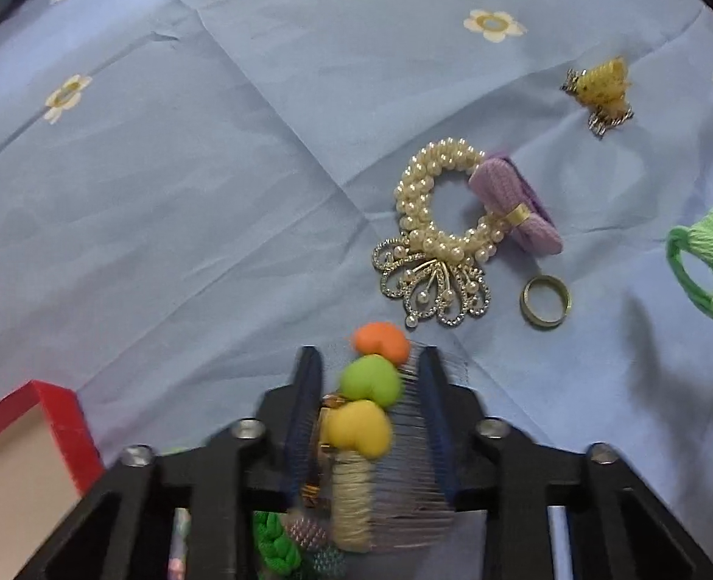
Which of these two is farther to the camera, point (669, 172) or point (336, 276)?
point (669, 172)

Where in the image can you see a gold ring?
(546, 301)

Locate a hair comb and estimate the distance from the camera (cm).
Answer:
(356, 429), 11.3 cm

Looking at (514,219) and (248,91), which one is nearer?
(514,219)

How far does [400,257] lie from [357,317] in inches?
1.20

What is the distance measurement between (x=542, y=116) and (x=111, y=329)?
0.257 meters

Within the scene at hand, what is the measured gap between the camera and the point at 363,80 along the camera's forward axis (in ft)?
0.626

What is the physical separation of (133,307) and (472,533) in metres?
0.169

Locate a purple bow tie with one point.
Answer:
[514,203]

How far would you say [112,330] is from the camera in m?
0.145

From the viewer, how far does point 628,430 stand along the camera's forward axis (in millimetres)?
127

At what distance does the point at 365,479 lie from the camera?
0.113m

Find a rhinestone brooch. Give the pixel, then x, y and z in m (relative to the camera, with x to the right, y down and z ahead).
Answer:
(435, 289), at (0.033, 0.000, 0.153)

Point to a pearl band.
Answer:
(423,191)

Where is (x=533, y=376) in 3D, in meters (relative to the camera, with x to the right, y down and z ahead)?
(0.072, 0.036, 0.139)

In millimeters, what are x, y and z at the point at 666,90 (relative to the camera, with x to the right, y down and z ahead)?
(270, -168, 208)

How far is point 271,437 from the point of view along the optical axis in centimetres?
8.1

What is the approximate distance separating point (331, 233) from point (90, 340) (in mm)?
125

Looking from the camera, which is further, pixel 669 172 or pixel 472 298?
pixel 669 172

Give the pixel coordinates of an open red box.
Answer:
(64, 429)

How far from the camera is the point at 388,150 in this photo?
6.84 inches

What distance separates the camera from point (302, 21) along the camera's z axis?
0.212 meters

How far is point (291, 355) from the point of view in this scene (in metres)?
0.143
